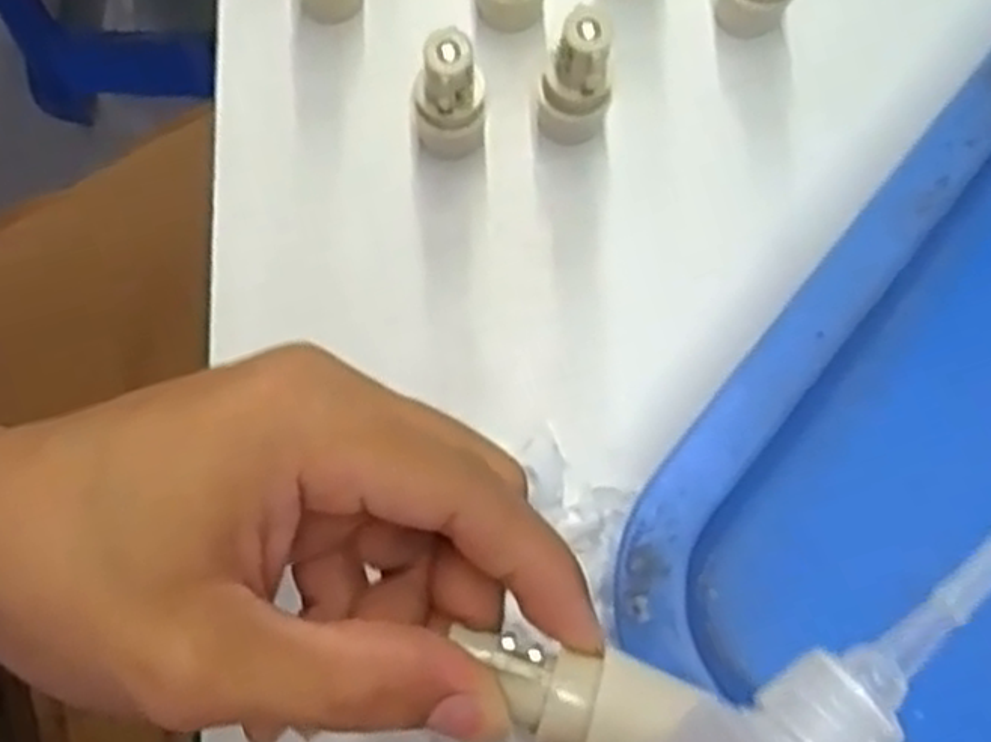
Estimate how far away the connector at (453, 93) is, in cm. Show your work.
Edges: (449, 27), (449, 160)
True size: about 3.9 cm
Size in pixels = 160 - 27 = 133 px
Focal length: about 1040 px
Distance = focal length * true size / size in pixels = 1040 * 3.9 / 133 = 30.5 cm
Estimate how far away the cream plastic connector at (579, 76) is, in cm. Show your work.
Edges: (594, 9), (561, 145)
True size: about 4.1 cm
Size in pixels = sqrt((594 - 561)^2 + (145 - 9)^2) = 140 px
Distance = focal length * true size / size in pixels = 1040 * 4.1 / 140 = 30.5 cm
